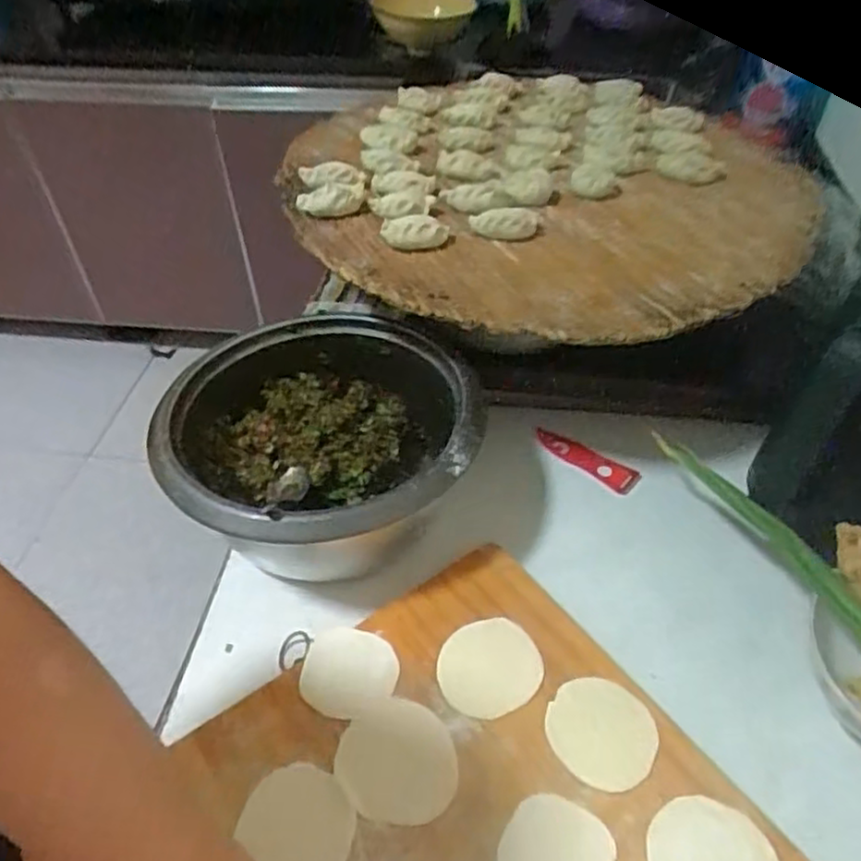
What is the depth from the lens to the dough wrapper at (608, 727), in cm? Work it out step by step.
Opposite edges: (601, 678), (601, 791)
Actual size parallel to the image plane ≈ 7.3 cm
Size in the image = 791 - 678 = 113 px
Focal length ≈ 700 px
Depth = focal length × actual size / size in the image = 700 × 7.3 / 113 = 45.2 cm
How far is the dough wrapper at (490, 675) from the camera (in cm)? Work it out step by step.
Opposite edges: (436, 668), (544, 668)
Actual size parallel to the image plane ≈ 7.5 cm
Size in the image = 544 - 436 = 108 px
Depth = focal length × actual size / size in the image = 700 × 7.5 / 108 = 48.6 cm
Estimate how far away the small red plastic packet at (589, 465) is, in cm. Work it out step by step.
Opposite edges: (536, 437), (636, 486)
Actual size parallel to the image plane ≈ 10.4 cm
Size in the image = √((636 - 536)² + (486 - 437)²) = 111 px
Depth = focal length × actual size / size in the image = 700 × 10.4 / 111 = 65.6 cm
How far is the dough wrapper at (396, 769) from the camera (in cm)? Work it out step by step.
Opposite edges: (396, 697), (396, 825)
Actual size parallel to the image plane ≈ 8.2 cm
Size in the image = 825 - 697 = 128 px
Depth = focal length × actual size / size in the image = 700 × 8.2 / 128 = 44.8 cm
